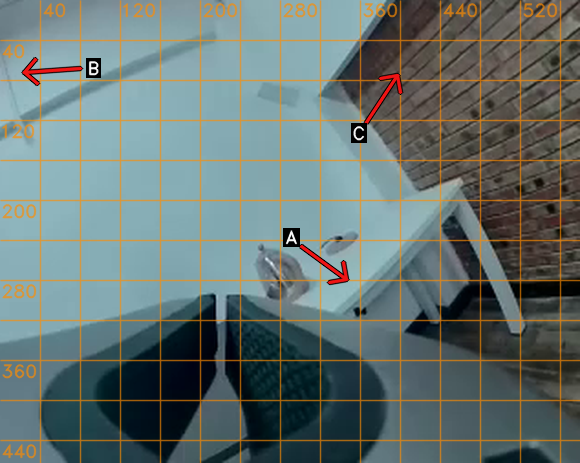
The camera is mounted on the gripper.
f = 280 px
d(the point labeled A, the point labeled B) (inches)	69
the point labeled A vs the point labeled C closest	point labeled A
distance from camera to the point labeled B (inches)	33
